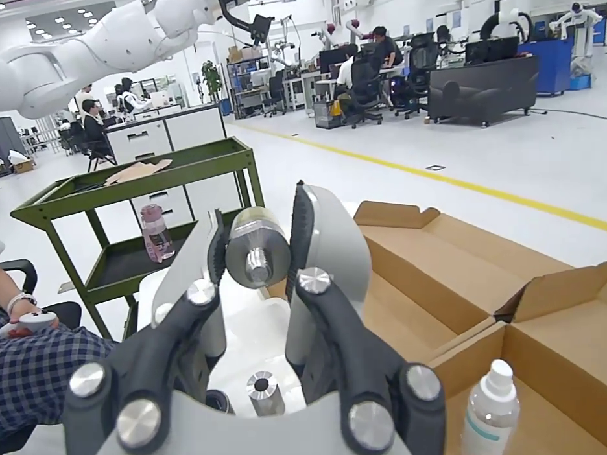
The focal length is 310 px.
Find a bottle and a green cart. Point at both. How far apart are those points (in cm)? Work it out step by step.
Bottle: at (487, 416), depth ≈ 23.3 cm
Green cart: at (150, 186), depth ≈ 93.2 cm
Difference across the image ≈ 57.7 cm
Depth difference = 93.2 - 23.3 = 69.9 cm
Distance = √(difference across the image² + depth difference²) = √(57.7² + 69.9²) = 90.6 cm
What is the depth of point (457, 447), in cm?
29.4
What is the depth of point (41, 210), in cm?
86.2
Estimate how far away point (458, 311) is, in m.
0.398
